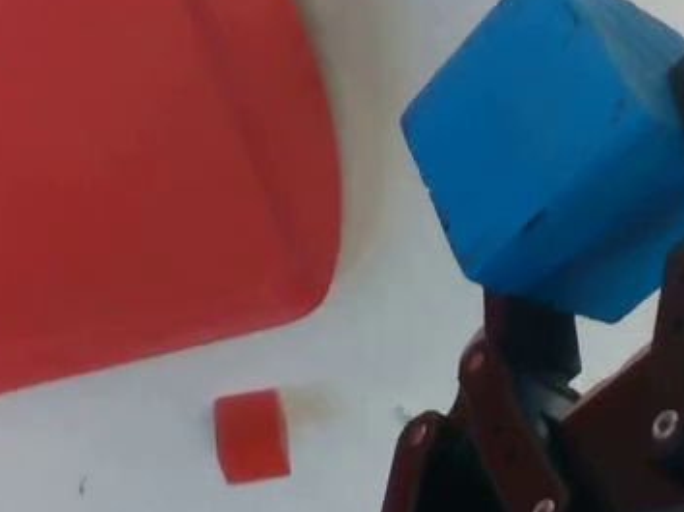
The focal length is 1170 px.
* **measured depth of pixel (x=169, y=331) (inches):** 19.0
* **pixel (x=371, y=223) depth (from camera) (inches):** 18.3
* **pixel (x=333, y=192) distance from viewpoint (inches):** 16.3
